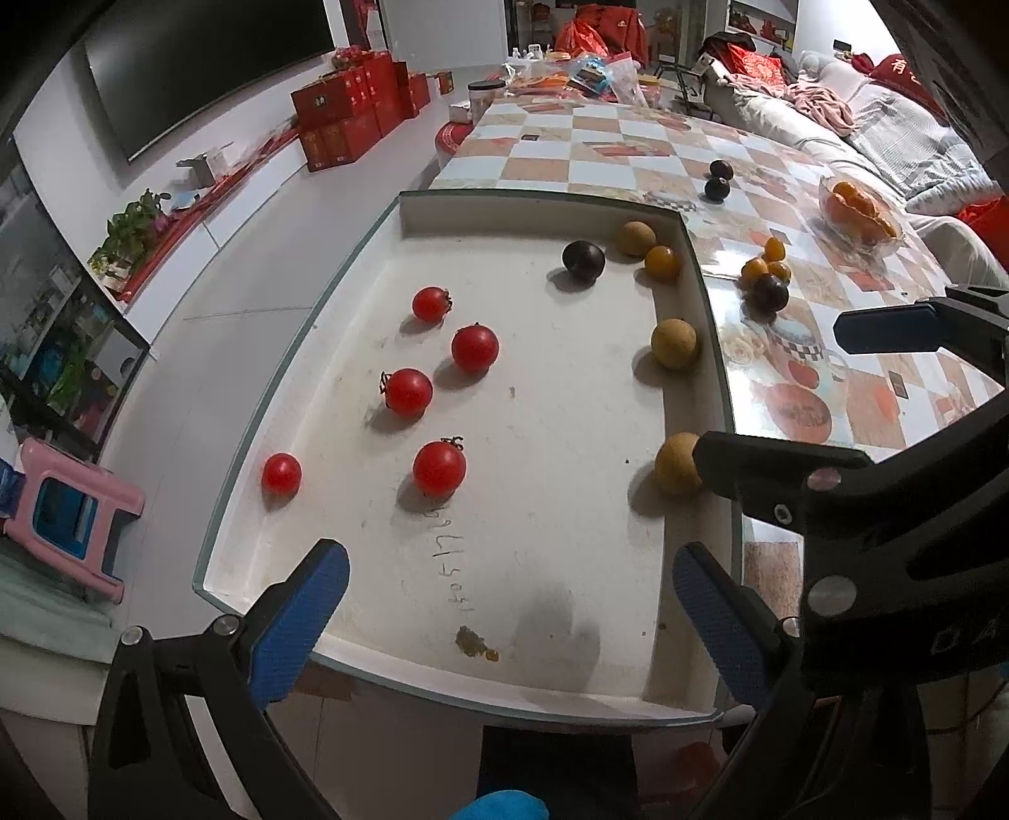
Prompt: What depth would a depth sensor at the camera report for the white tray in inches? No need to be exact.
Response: Looks like 6 inches.

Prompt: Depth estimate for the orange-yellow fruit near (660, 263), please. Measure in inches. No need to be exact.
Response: Around 9 inches.

